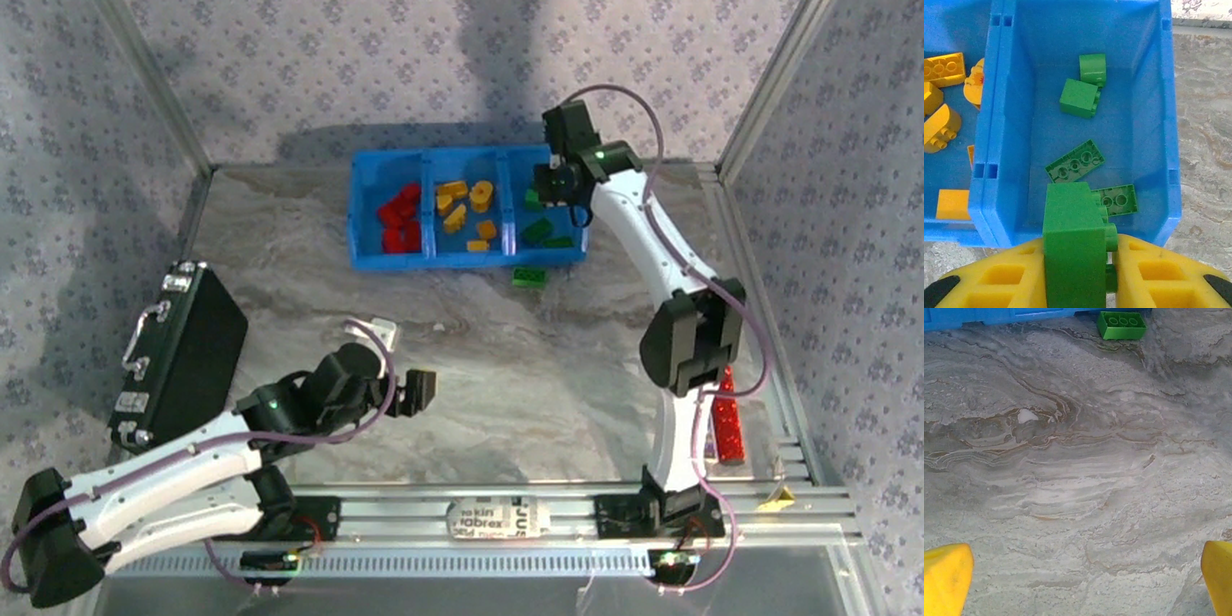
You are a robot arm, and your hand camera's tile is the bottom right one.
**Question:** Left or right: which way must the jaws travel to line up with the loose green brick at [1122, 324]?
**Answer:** That's right.

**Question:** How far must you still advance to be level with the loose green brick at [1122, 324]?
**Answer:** Roughly 32.9cm ahead of the tips.

